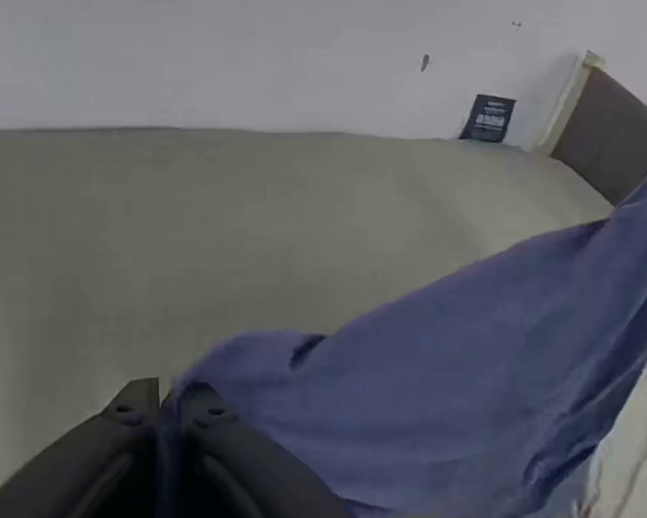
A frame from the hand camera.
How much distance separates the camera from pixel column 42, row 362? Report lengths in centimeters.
~41.6 cm
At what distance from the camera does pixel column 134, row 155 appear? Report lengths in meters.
~0.737 m
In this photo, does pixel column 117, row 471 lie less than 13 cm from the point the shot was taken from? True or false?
true
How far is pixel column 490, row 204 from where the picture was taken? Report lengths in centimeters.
~96.6 cm
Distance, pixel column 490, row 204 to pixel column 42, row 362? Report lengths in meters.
~0.913 m
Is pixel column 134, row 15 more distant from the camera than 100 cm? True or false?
false
